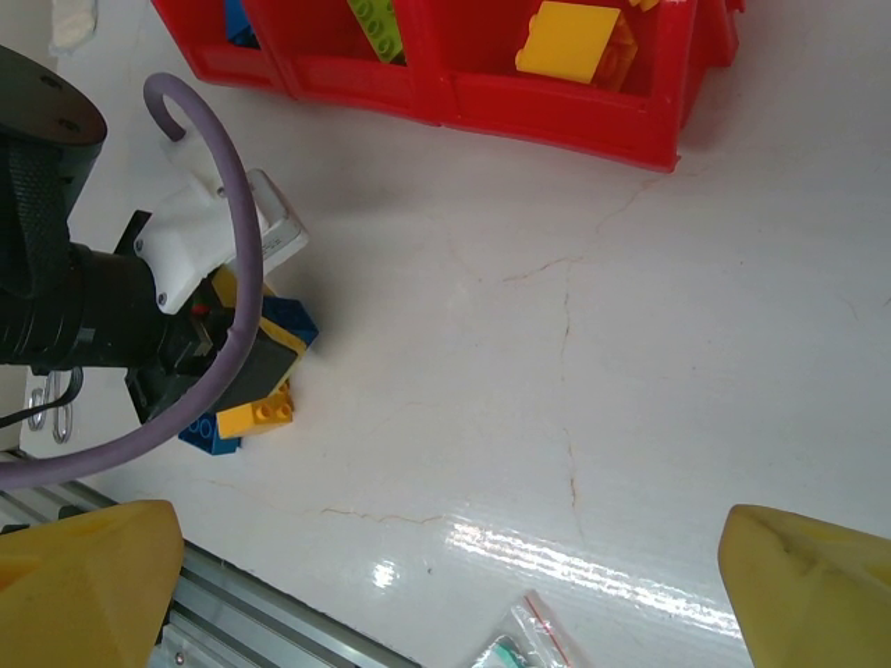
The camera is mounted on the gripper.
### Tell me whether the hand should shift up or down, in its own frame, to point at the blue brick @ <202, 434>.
down

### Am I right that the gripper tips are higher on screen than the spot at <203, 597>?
yes

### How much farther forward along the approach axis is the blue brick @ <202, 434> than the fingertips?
approximately 249 millimeters

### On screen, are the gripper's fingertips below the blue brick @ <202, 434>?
yes

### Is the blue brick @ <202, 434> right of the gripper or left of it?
left

